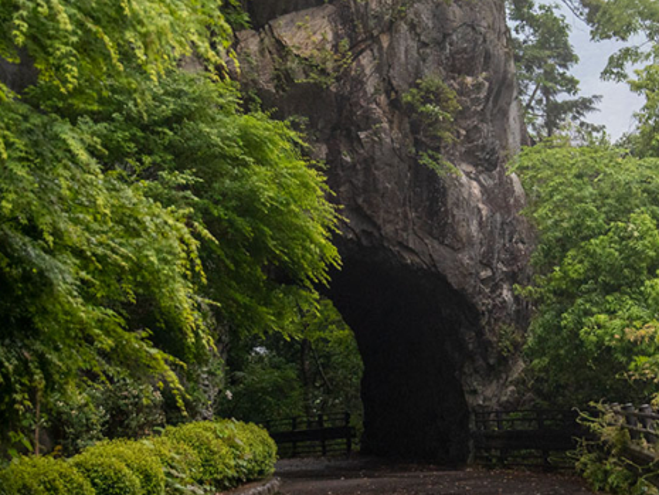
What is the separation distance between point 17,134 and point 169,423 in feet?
29.5

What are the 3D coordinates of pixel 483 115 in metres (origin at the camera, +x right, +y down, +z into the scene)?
(4.16, -3.55, 25.11)

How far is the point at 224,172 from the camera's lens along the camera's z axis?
13.3m

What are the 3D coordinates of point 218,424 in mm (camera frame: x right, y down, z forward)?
(-1746, 2782, 15301)

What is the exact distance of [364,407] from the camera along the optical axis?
110ft

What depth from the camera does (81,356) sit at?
6.93 metres

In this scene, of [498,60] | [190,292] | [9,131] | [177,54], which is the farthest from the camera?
[498,60]

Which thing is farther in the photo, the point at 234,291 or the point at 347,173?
the point at 347,173

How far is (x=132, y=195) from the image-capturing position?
7.90 m

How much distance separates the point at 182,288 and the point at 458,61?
16.8 metres

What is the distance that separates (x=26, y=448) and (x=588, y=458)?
11893 millimetres

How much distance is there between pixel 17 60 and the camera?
6493 millimetres

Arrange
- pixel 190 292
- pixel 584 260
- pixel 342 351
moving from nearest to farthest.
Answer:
pixel 190 292 → pixel 584 260 → pixel 342 351

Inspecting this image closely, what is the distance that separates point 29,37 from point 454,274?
60.3 feet

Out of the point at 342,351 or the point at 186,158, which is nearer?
the point at 186,158

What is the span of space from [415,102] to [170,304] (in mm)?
14778

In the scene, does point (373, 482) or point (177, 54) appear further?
point (373, 482)

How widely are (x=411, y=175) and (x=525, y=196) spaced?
17.0ft

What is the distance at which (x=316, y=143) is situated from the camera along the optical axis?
20.8m

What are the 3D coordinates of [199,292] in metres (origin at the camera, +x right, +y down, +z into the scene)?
(-1.97, 0.67, 14.46)

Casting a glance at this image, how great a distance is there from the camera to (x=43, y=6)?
18.3 ft

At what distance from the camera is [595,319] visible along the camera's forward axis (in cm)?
1807

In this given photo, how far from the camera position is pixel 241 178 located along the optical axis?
1324 cm
